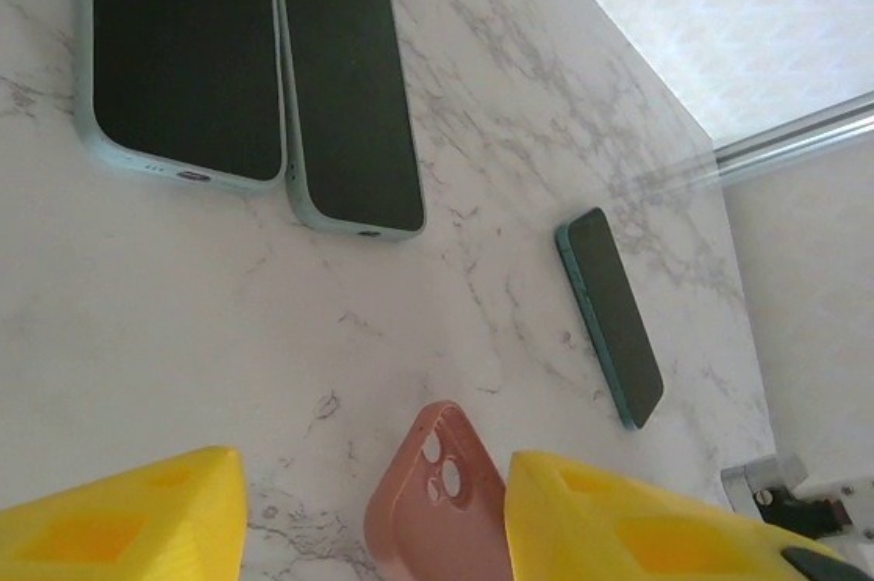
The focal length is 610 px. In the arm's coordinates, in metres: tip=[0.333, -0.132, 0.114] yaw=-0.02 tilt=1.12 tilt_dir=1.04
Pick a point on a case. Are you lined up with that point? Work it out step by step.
Case: pixel (444, 544)
Where the gripper would land if it went straight down: (99, 500)
Gap right in the image ~ 0.119 m
Gap up in the image ~ -0.009 m
Image right, in the arm's axes = (cos(yaw), sin(yaw)) = (cos(-0.02), sin(-0.02)) = (1.000, -0.020)
Image up, in the arm's axes = (-sin(yaw), cos(yaw)) = (0.020, 1.000)
Move = gap right * image right + gap up * image up = 0.119 * (1.000, -0.020) + (-0.009) * (0.020, 1.000) = (0.119, -0.011) m
New position = tip + move = (0.333, -0.132) + (0.119, -0.011) = (0.452, -0.143) m
Length of the move = sqrt(0.119**2 + (-0.011)**2) = 0.120 m
Lined up (within 0.02 m)? 0.120 >= 0.02, so no
